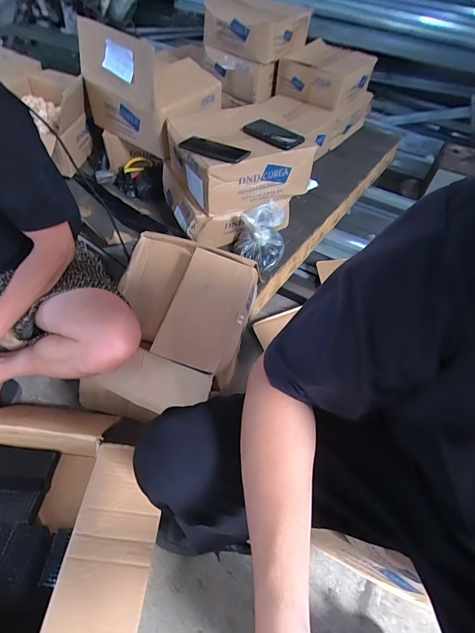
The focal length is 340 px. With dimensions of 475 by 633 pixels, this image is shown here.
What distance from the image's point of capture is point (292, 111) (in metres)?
1.302

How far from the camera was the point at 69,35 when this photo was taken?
83.85 inches

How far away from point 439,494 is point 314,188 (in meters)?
1.068

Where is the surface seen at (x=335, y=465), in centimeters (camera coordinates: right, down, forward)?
(11.4, 17.3, 39.4)

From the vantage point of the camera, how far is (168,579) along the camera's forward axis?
64.1 cm

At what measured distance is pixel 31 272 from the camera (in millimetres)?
700

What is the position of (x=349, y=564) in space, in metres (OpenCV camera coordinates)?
(0.225, 0.495, 0.677)

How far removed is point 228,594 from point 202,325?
514 mm

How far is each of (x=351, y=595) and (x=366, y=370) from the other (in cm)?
63.1

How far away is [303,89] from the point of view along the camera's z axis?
1406 millimetres

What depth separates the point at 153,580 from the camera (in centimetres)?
63.6

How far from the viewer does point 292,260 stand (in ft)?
3.392

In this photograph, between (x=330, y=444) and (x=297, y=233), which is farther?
(x=297, y=233)

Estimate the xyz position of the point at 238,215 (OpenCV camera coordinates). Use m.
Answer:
(0.003, -0.271, 0.911)

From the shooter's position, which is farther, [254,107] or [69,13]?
[69,13]

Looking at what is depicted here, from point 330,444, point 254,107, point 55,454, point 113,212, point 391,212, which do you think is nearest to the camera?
point 330,444

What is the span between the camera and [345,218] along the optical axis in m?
1.356

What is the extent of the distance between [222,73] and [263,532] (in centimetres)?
181.8

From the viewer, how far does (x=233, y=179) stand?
2.717 feet

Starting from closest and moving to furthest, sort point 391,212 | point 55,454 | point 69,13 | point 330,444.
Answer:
point 330,444
point 55,454
point 391,212
point 69,13

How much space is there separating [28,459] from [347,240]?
114.2 centimetres

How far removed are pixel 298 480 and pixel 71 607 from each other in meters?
0.466

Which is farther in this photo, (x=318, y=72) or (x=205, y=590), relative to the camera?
(x=318, y=72)
